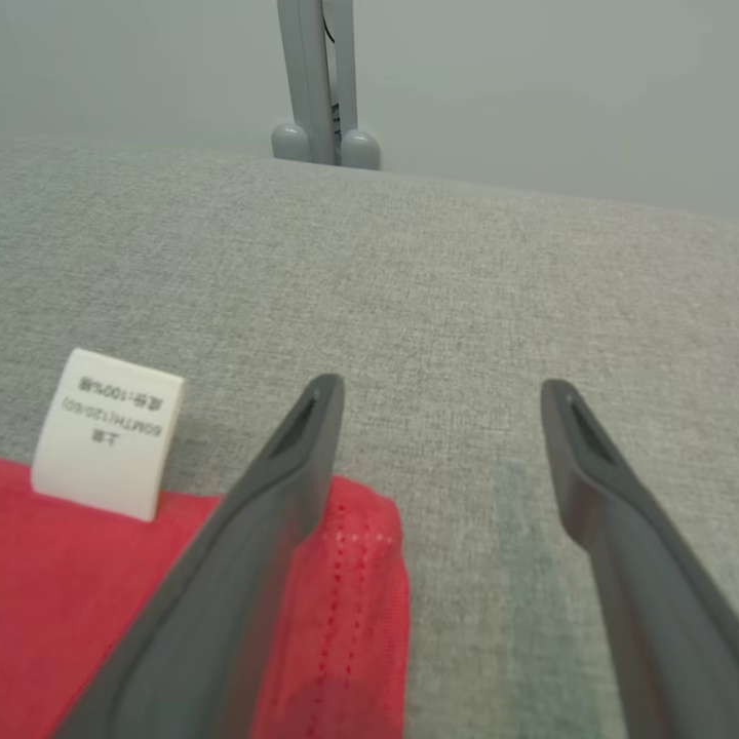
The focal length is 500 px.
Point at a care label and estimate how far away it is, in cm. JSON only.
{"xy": [109, 424], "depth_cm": 9.8}
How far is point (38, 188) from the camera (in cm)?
19.6
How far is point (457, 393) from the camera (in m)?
0.141
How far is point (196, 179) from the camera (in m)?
0.212
